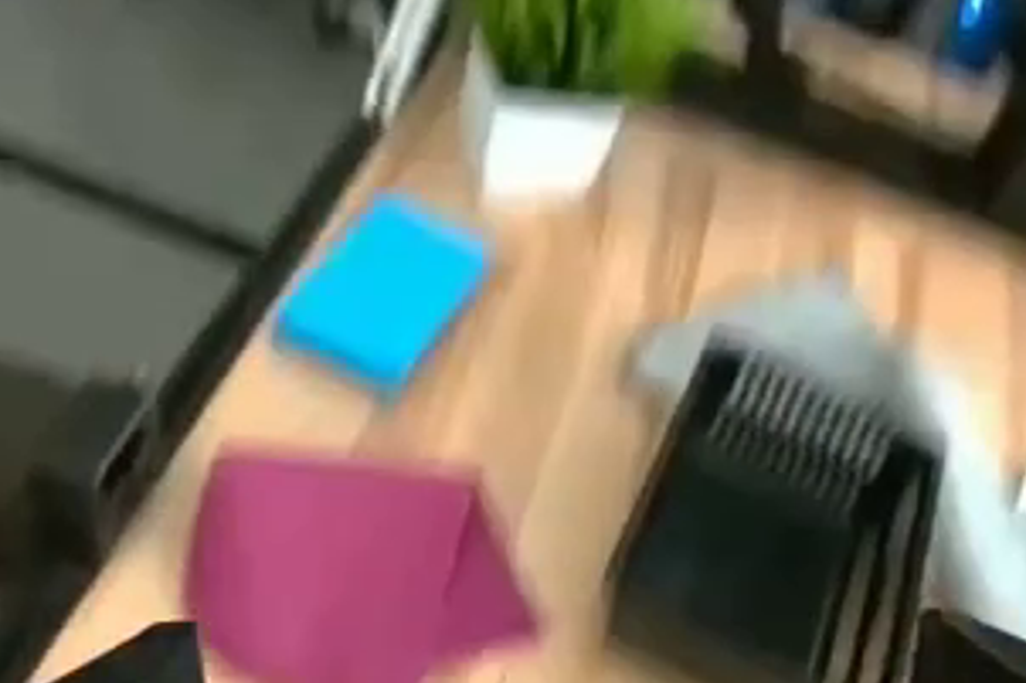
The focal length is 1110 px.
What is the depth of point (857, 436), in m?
0.485
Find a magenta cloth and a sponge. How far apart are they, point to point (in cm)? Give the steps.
Magenta cloth: pixel (351, 579), depth ~ 41.5 cm
Sponge: pixel (385, 293), depth ~ 51.0 cm
Difference in the image plane ~ 12.4 cm
Depth difference = 51.0 - 41.5 = 9.5 cm
Total distance = sqrt(difference in the image plane**2 + depth difference**2) = sqrt(12.4**2 + 9.5**2) = 15.6 cm
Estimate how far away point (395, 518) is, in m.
0.436
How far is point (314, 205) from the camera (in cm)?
55.8
